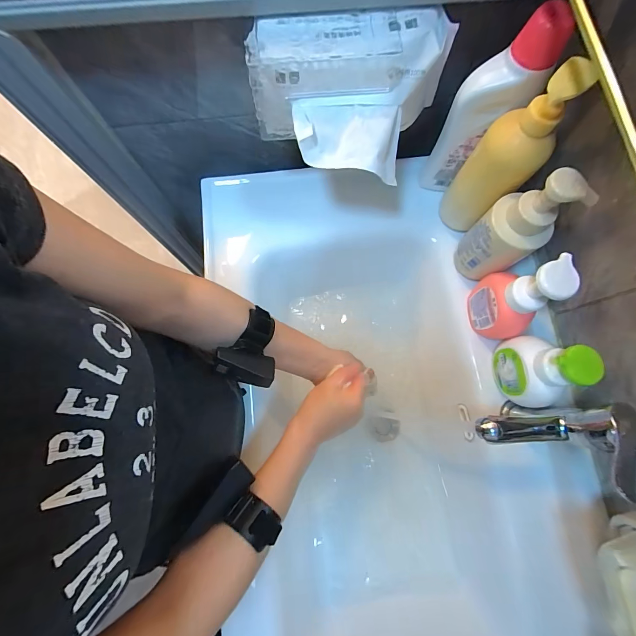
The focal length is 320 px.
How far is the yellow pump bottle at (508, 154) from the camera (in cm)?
39.6
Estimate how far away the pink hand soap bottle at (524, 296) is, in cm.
41.0
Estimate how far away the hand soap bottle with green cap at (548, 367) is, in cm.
39.9
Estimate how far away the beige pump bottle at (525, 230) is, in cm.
40.8
